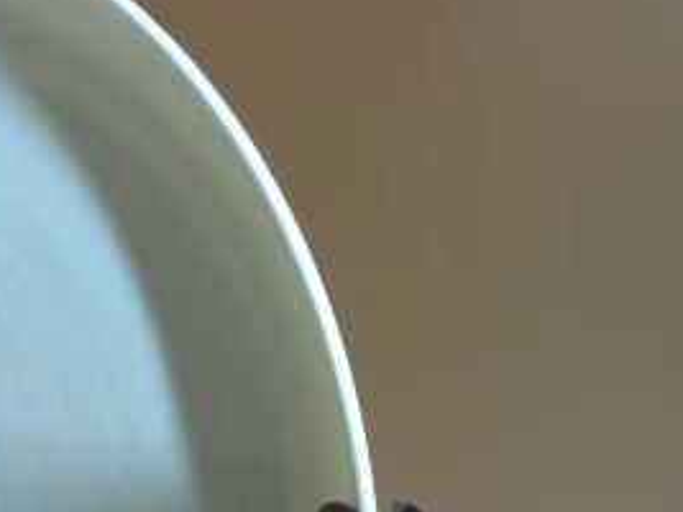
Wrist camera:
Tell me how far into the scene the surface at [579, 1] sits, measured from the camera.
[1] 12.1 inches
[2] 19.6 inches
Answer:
[2]
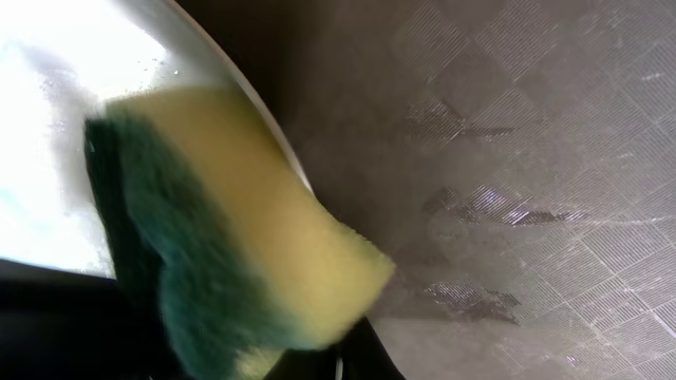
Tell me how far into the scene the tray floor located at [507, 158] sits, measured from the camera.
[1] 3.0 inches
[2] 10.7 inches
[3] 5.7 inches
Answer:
[1]
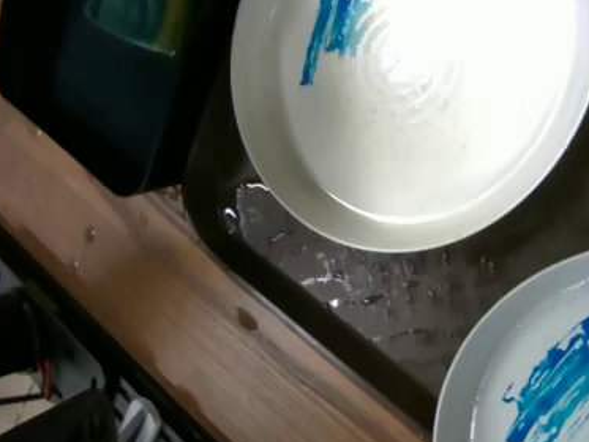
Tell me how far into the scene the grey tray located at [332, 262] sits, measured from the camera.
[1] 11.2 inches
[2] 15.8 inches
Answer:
[1]
